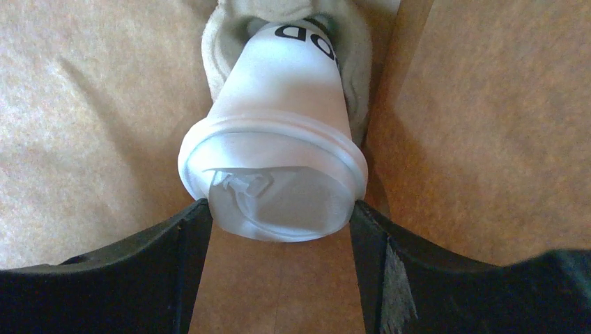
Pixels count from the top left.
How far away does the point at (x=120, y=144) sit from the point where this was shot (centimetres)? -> The point at (x=120, y=144) has a depth from the camera of 25.3 centimetres.
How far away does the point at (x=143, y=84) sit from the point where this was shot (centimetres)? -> The point at (x=143, y=84) has a depth from the camera of 23.8 centimetres.
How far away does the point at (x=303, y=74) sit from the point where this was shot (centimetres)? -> The point at (x=303, y=74) has a depth from the camera of 15.3 centimetres.
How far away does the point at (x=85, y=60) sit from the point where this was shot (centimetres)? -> The point at (x=85, y=60) has a depth from the camera of 22.8 centimetres.
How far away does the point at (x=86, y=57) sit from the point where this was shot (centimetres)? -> The point at (x=86, y=57) has a depth from the camera of 22.8 centimetres.
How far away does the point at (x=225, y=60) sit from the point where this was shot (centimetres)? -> The point at (x=225, y=60) has a depth from the camera of 20.9 centimetres.
